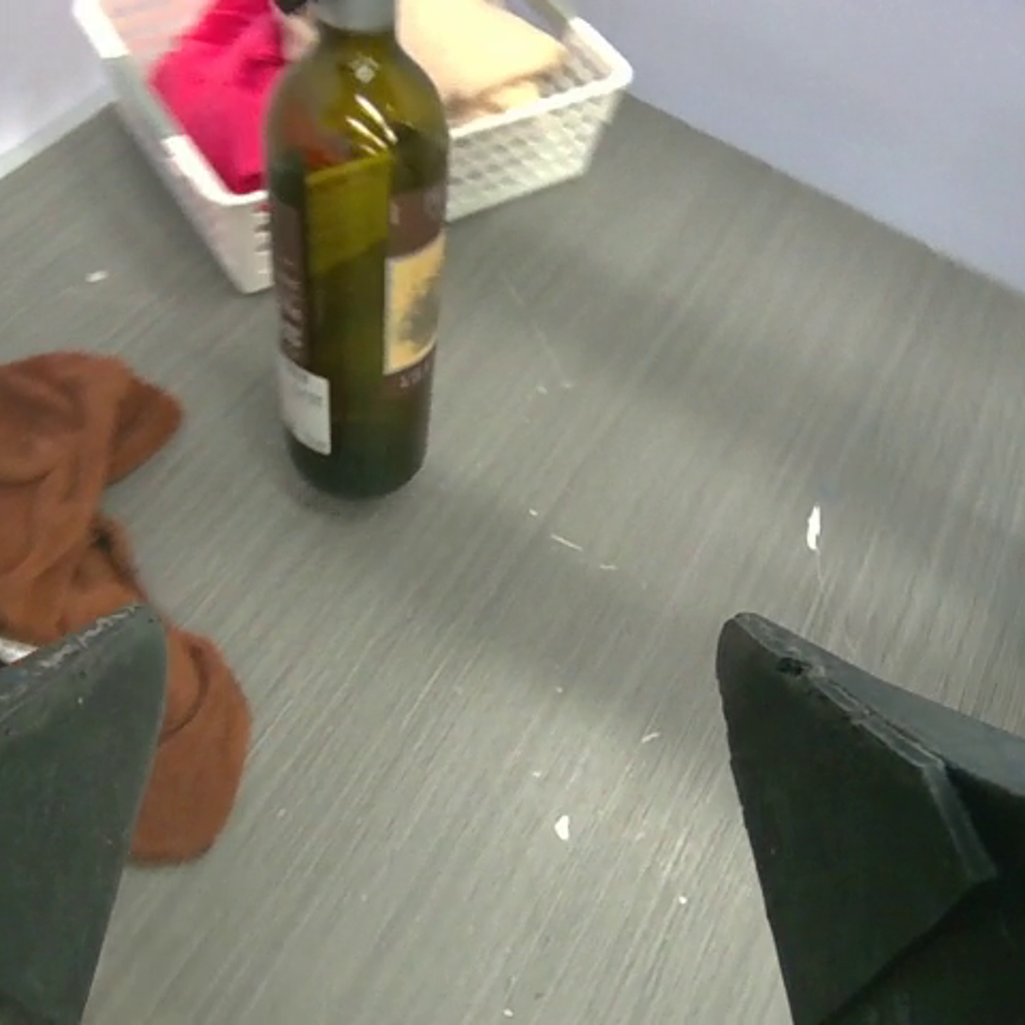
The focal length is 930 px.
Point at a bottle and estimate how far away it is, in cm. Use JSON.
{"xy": [357, 118], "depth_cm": 33.2}
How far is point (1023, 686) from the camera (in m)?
0.501
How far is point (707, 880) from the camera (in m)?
0.430
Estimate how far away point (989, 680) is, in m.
0.501
